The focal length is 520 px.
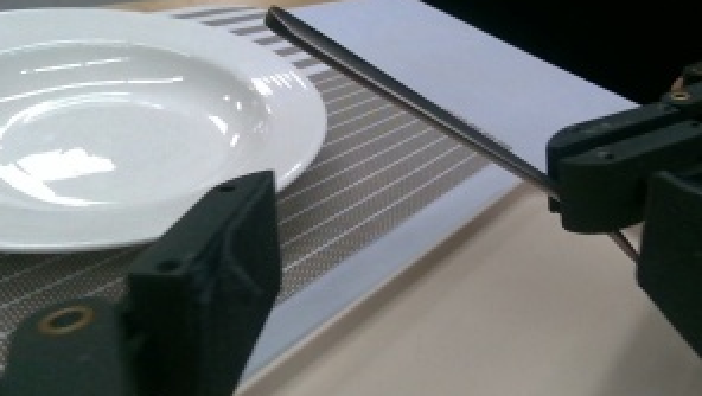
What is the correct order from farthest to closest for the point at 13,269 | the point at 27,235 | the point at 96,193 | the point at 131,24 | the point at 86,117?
1. the point at 131,24
2. the point at 86,117
3. the point at 96,193
4. the point at 13,269
5. the point at 27,235

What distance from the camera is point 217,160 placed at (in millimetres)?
283

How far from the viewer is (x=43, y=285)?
0.708 ft

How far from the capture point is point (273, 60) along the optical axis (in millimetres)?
328

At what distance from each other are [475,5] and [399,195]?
1.029m

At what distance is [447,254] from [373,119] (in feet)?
0.454

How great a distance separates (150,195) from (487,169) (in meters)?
0.203

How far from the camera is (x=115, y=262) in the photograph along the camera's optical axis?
23.0 centimetres

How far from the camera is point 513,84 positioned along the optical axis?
452mm

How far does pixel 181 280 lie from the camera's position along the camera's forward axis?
0.073 meters

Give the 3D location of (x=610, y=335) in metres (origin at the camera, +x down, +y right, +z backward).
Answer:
(0.065, 0.123, -0.230)

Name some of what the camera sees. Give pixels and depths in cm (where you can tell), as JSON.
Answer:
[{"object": "white deep plate", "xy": [84, 126], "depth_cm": 29.1}, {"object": "slim metal utensil", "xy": [404, 91]}]

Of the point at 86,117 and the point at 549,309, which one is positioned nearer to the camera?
the point at 549,309

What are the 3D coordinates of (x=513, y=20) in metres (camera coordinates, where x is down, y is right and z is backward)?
(-0.400, 0.366, -1.119)

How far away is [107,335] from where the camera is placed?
0.229 feet

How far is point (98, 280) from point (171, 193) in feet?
0.178

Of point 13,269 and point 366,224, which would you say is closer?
point 13,269

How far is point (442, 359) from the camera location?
21.0 cm
